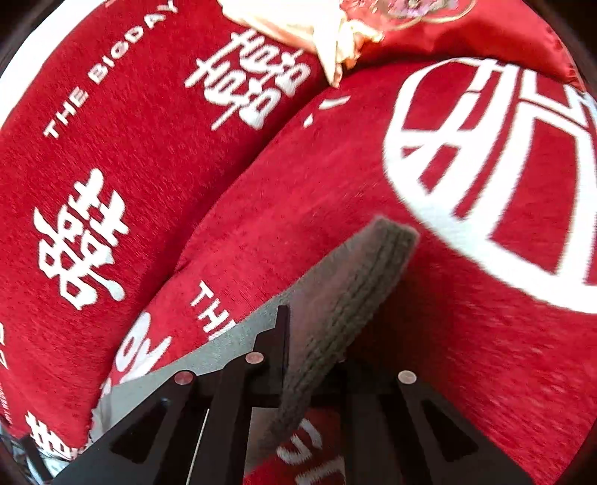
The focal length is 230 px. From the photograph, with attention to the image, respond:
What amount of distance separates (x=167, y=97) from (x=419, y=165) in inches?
12.07

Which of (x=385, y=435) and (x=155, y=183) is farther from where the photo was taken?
(x=155, y=183)

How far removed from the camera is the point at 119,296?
26.0 centimetres

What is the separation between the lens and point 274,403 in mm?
64

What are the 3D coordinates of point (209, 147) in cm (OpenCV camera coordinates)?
(-10.5, -13.5, 25.4)

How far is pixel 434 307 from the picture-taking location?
0.084 meters

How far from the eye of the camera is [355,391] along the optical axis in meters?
0.061

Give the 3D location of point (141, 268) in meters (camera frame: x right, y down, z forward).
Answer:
(-0.208, 0.019, 0.265)

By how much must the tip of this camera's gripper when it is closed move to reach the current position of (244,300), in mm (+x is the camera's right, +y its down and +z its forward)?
(-42, 2, 60)

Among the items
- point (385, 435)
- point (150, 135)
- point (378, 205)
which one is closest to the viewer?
point (385, 435)

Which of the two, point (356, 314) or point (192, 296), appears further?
point (192, 296)

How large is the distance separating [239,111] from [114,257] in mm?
257

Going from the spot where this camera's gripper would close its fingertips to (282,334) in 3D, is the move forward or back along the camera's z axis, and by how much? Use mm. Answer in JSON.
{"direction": "back", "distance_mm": 36}

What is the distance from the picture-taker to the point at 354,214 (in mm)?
133

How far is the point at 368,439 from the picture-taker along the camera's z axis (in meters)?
0.042

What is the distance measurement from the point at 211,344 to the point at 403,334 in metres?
0.146

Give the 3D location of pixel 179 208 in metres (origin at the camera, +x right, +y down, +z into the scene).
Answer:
(-0.144, -0.059, 0.263)

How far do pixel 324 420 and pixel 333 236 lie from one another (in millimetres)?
112

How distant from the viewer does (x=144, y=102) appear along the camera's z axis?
211 mm

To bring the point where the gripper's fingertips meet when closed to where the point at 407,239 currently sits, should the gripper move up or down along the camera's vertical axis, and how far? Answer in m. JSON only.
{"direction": "up", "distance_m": 0.042}

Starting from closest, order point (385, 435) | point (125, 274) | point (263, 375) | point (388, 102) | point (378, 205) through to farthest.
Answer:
1. point (385, 435)
2. point (263, 375)
3. point (378, 205)
4. point (388, 102)
5. point (125, 274)

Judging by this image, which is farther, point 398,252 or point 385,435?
point 398,252

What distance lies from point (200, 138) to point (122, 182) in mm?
120

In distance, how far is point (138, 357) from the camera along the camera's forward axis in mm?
233

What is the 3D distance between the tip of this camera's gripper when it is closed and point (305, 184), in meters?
0.111

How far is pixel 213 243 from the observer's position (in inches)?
10.29

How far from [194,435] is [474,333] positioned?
109 mm
